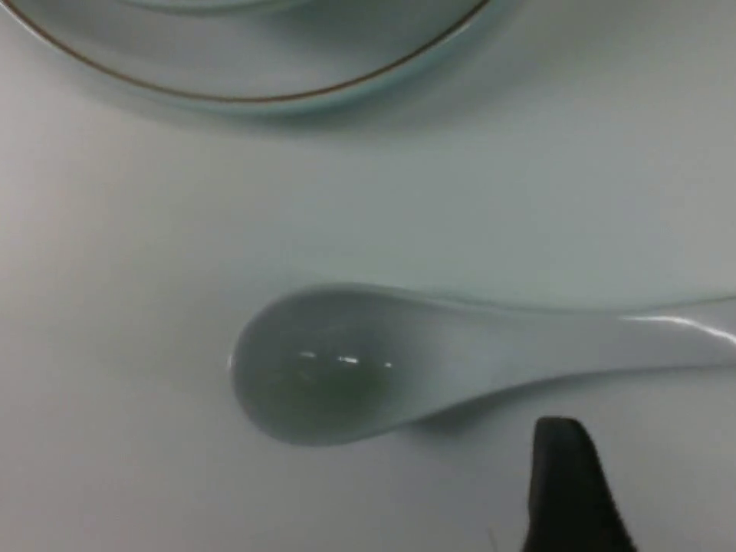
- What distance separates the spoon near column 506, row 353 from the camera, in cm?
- The range from the camera to the spoon near column 506, row 353 is 18.9 cm.
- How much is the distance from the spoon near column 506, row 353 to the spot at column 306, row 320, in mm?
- A string stretched from the spoon near column 506, row 353 to the spot at column 306, row 320 would measure 57 mm.
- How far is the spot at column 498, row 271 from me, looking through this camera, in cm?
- Along the camera's viewing axis, the spot at column 498, row 271 is 19.0 cm out.
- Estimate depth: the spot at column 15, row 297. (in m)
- The estimated depth of the spot at column 15, row 297 from the camera is 0.216 m.
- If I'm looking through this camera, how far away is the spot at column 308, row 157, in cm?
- The depth of the spot at column 308, row 157 is 20.0 cm.
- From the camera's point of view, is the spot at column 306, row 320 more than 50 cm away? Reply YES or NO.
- NO
